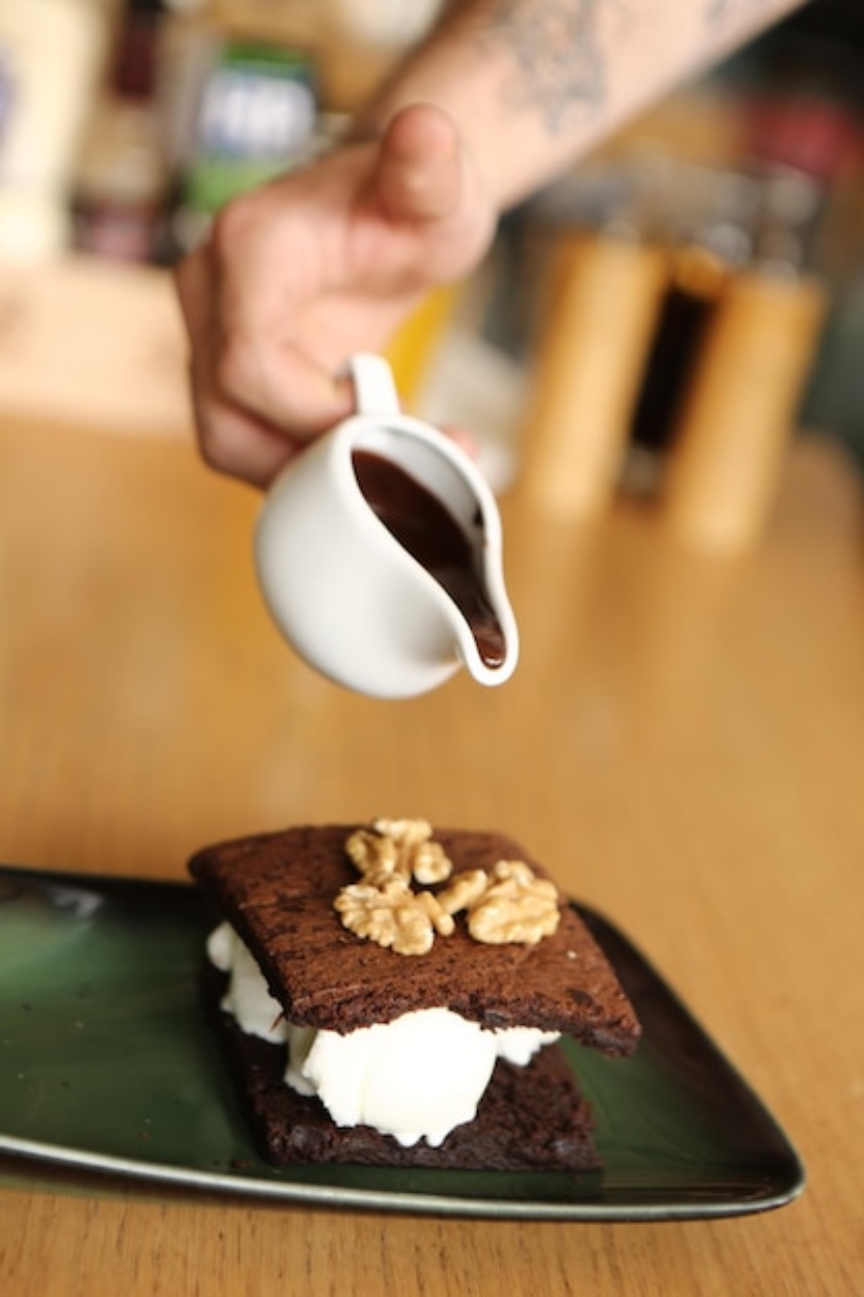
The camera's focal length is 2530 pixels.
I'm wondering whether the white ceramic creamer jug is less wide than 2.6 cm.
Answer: no
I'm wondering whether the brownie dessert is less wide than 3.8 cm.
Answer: no
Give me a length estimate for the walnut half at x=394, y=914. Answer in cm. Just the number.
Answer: 2.8
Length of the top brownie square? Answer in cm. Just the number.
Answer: 10.8
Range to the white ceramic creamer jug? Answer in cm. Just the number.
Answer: 63.0
